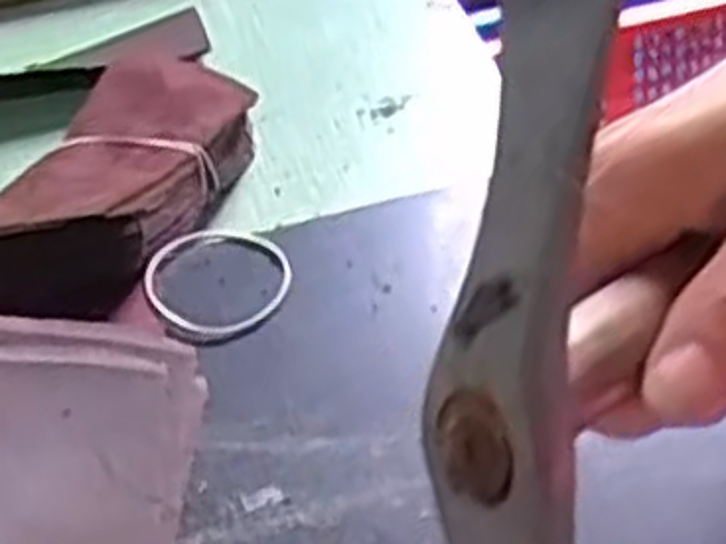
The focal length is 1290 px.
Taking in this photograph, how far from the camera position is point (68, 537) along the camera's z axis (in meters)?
0.365

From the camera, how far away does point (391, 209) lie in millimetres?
483

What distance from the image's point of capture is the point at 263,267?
1.496ft

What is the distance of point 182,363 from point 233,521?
0.061 metres

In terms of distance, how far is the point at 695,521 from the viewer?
0.362 metres

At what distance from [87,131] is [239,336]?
5.16 inches

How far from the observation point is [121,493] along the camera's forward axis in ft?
1.241

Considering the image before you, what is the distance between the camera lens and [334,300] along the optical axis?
0.447 m

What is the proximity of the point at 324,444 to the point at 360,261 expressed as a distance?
83mm

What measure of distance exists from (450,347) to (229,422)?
190mm

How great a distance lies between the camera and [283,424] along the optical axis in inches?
15.93

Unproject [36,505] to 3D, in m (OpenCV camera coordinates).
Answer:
(-0.095, 0.068, 0.369)

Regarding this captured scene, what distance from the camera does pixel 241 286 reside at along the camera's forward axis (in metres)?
0.452

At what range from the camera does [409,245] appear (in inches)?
18.21

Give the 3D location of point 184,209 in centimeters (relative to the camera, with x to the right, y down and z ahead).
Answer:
(-6.7, -2.3, 48.3)

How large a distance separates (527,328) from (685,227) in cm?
7.5

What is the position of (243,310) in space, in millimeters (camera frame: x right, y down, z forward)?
(-41, 13, 441)

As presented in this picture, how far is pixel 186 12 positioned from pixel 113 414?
281 mm
